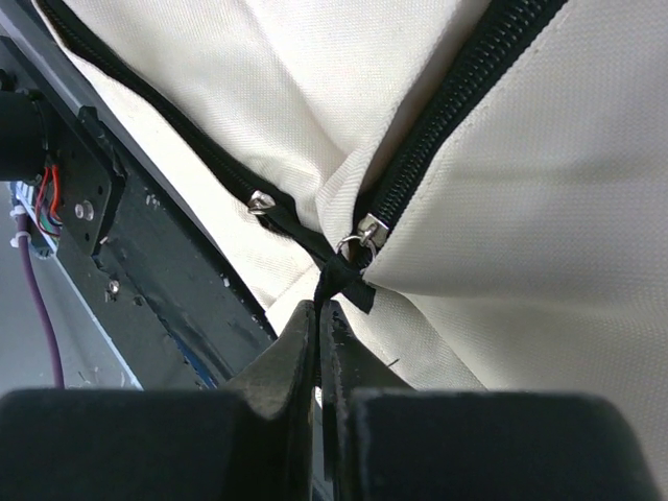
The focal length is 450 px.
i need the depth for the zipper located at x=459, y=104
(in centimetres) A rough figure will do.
From the viewpoint of this photo, the zipper located at x=459, y=104 is 15cm away.
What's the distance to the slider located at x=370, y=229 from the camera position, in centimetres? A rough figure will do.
Along the camera's viewing axis, the slider located at x=370, y=229 is 17cm out.
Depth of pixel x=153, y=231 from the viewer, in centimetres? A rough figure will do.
The range from the camera to pixel x=153, y=231 is 27cm.
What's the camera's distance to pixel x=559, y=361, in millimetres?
From the lens, pixel x=559, y=361 is about 158mm away.
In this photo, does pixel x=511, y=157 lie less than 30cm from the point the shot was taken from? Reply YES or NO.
YES
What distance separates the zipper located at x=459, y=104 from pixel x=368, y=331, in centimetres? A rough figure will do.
Measured point to point, the zipper located at x=459, y=104 and pixel x=368, y=331 are 9cm apart.
